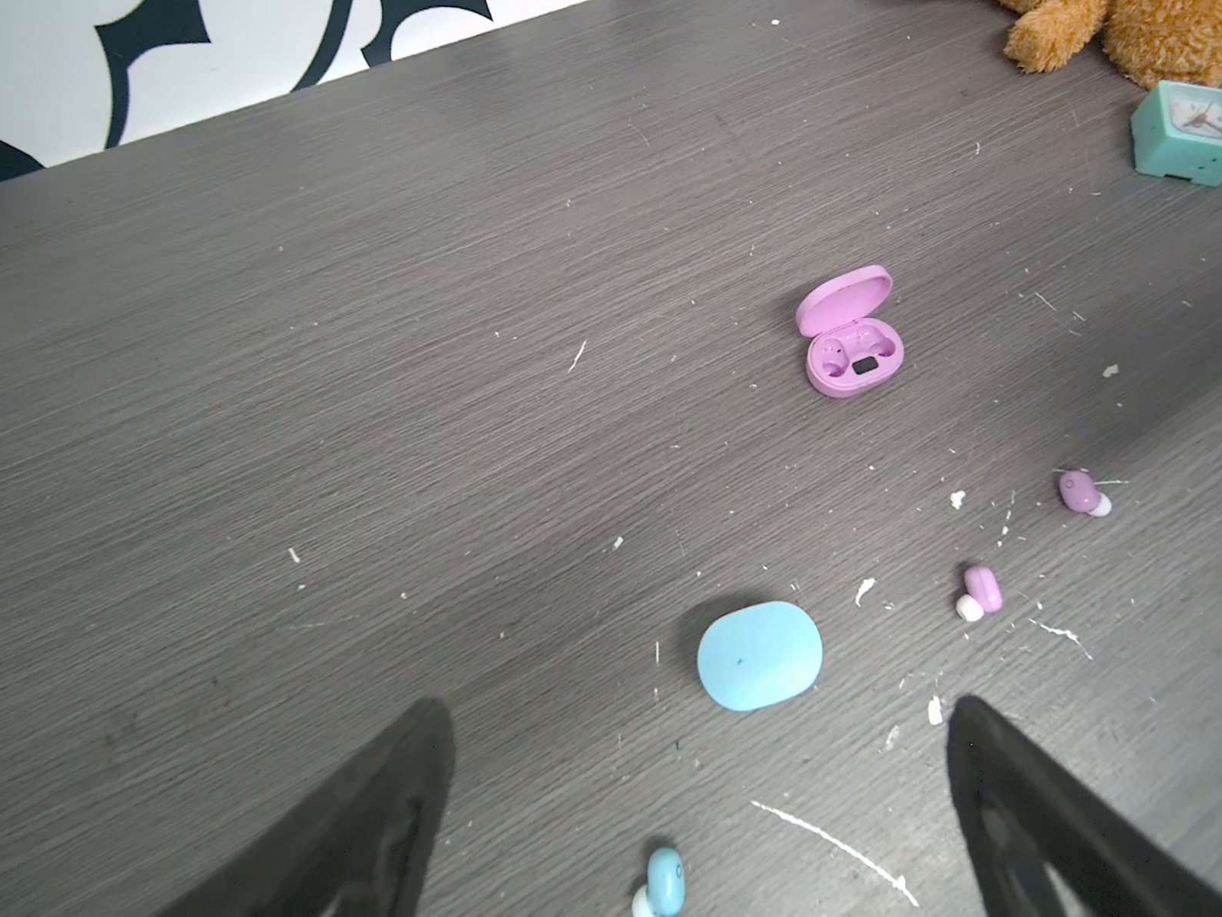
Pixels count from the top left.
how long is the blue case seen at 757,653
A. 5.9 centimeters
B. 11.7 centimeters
A
